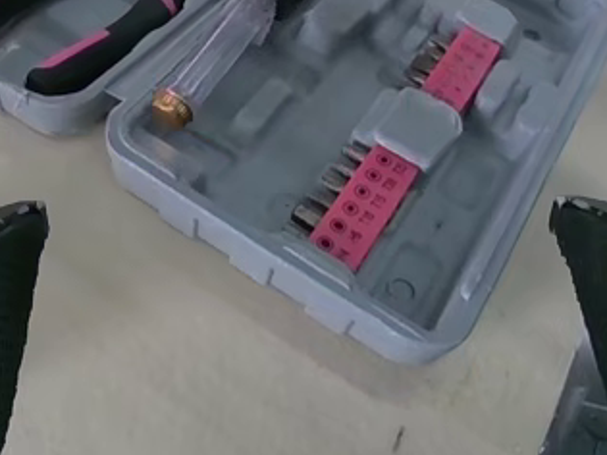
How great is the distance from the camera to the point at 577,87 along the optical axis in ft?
0.896

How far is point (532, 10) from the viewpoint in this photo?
0.314 metres

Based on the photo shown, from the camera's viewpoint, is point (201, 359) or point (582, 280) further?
point (201, 359)

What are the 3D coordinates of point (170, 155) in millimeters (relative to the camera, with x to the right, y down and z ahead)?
(-39, -21, 218)

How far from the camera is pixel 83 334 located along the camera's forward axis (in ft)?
0.669

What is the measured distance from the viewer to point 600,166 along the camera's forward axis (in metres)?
0.283

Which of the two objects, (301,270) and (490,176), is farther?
(490,176)

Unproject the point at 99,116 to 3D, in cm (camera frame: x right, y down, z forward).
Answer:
(-6.6, -3.5, 23.7)

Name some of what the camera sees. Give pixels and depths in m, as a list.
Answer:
- tool case (536, 83): 0.278 m

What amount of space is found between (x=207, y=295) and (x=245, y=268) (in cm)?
1.4

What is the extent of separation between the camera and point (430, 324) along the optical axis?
0.215 meters

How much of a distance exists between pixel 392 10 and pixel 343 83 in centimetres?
4.6

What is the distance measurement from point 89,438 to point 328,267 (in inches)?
2.94

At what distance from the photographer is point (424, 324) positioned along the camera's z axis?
0.216 metres

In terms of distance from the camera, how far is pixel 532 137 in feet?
0.852

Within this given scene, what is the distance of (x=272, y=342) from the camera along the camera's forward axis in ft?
0.705

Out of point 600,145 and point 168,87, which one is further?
point 600,145

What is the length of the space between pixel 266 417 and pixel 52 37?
5.65 inches
